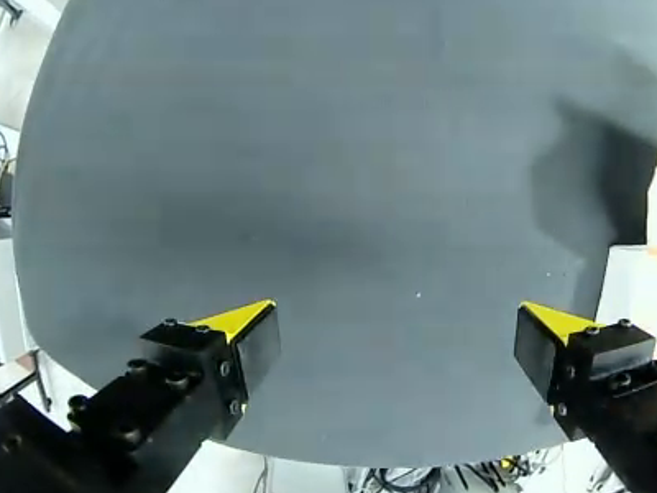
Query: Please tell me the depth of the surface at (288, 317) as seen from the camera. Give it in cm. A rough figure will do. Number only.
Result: 22
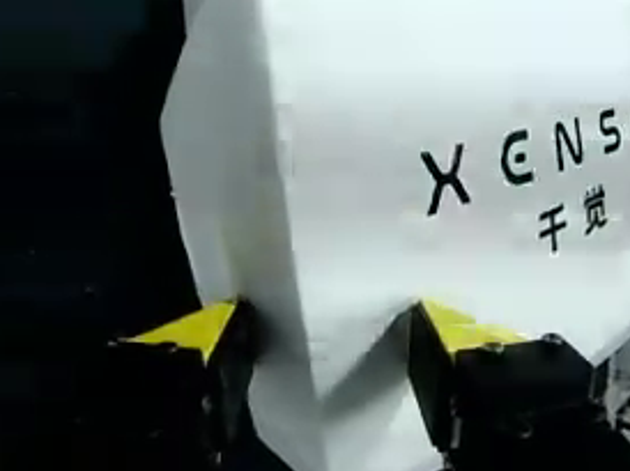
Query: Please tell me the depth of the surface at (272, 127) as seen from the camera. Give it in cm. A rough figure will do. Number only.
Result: 9
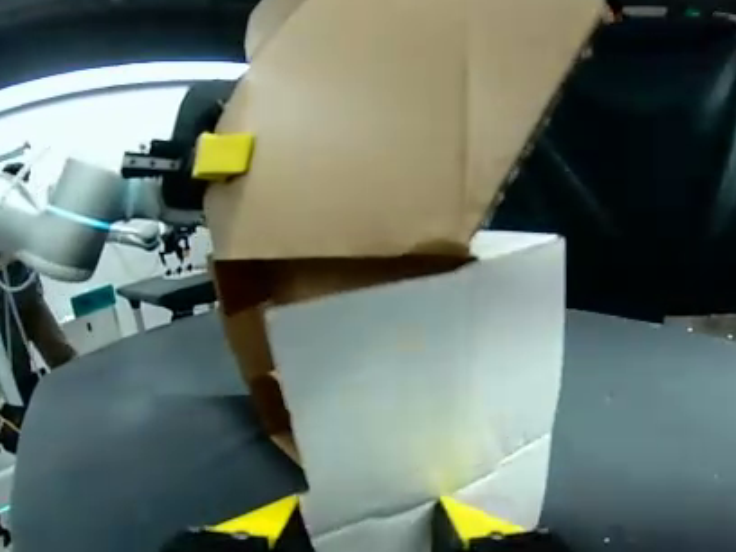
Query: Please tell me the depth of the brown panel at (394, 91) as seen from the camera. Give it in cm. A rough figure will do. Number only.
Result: 10
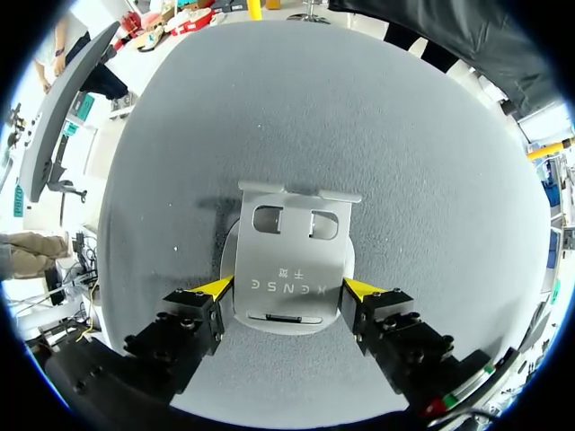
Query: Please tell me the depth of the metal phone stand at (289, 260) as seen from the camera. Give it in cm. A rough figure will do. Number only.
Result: 9
